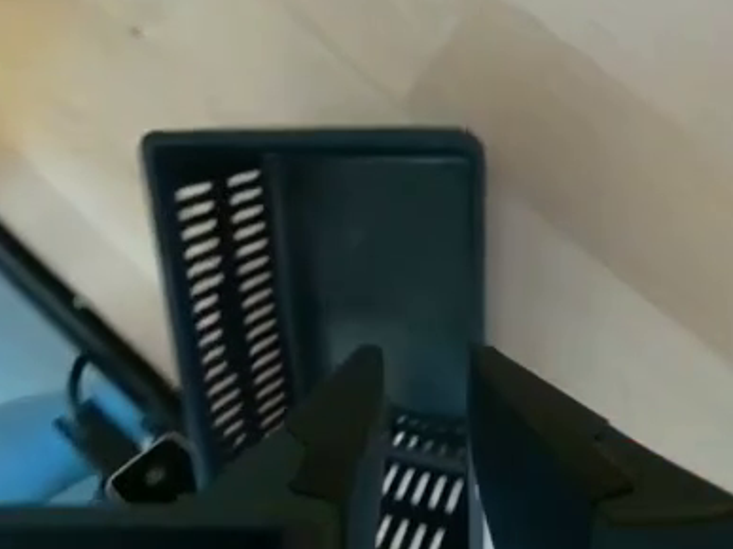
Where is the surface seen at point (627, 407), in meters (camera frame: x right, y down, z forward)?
(0.092, 0.047, 0.212)

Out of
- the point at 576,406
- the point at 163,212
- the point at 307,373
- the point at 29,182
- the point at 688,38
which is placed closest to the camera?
the point at 576,406

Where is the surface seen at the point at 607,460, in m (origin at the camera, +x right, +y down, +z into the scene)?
(0.025, 0.019, 0.063)

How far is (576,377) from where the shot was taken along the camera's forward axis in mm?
218

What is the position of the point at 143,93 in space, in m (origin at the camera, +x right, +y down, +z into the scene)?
(-0.100, -0.081, 0.273)

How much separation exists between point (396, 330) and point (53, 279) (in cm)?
20.3

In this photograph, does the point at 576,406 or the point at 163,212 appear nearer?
the point at 576,406

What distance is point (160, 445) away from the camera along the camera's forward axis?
284 millimetres

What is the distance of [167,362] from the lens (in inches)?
12.70

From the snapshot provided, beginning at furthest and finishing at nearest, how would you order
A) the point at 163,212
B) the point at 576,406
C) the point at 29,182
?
the point at 29,182 → the point at 163,212 → the point at 576,406

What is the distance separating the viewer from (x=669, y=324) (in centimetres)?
19.6

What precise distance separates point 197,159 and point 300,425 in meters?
0.15

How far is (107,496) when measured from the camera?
26.7 centimetres

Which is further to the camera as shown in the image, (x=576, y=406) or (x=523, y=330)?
(x=523, y=330)

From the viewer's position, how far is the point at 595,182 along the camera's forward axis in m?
0.19

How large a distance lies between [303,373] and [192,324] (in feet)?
0.21

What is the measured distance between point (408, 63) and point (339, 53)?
2.7cm

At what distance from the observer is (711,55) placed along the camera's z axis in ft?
0.55

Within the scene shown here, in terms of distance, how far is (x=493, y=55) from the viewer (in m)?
0.20

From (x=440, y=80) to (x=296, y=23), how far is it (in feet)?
0.20

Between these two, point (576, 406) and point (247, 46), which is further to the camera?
point (247, 46)

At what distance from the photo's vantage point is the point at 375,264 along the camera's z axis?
0.780 feet

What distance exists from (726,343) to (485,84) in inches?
4.44
